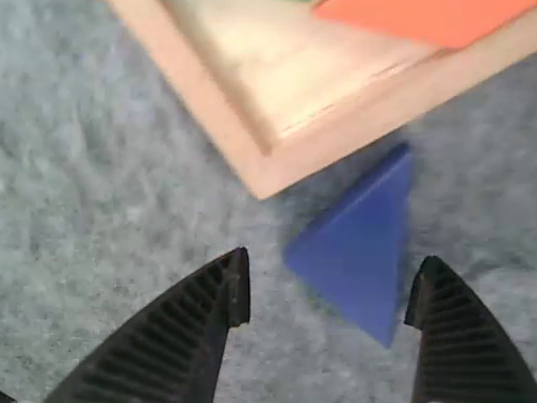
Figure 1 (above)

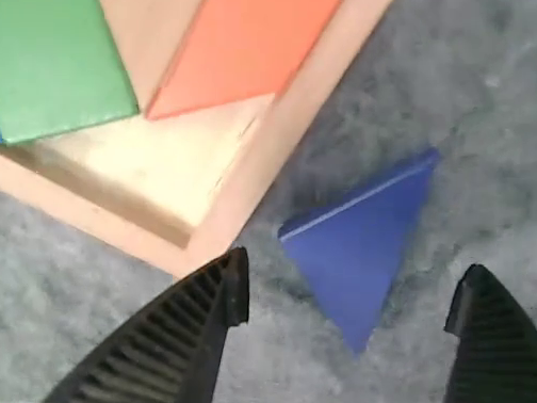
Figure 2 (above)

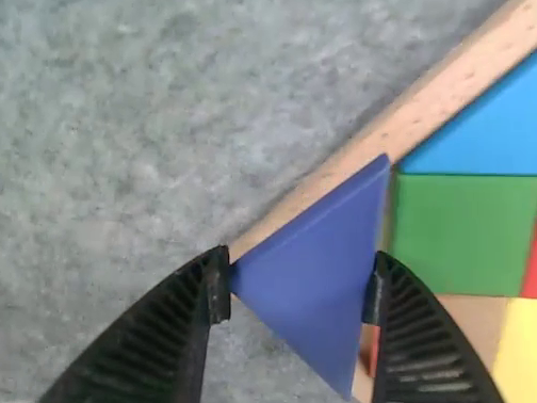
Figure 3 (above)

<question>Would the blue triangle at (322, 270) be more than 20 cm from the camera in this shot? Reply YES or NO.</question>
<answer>NO</answer>
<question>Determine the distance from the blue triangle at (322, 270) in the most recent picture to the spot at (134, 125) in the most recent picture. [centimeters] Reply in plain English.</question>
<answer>Just about 6.8 cm.</answer>
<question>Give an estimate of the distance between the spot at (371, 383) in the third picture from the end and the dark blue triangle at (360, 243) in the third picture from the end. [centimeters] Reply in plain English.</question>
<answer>Estimated: 7.1 cm.</answer>
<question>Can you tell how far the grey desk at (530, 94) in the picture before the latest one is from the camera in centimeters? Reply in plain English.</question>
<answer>I'd estimate 13.0 cm.</answer>
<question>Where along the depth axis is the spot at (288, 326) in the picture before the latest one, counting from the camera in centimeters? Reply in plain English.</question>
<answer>About 16.3 cm from the camera.</answer>
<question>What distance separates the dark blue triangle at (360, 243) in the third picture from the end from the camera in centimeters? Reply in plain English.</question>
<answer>I'd say 14.2 cm.</answer>
